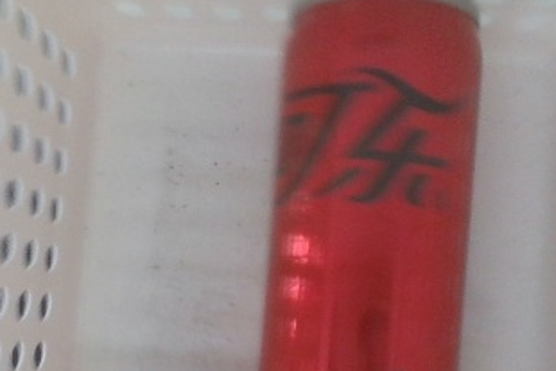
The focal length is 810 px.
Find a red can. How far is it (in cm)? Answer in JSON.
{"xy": [384, 56], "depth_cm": 21.4}
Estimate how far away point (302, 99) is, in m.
0.225
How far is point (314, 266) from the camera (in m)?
0.215
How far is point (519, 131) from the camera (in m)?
0.249
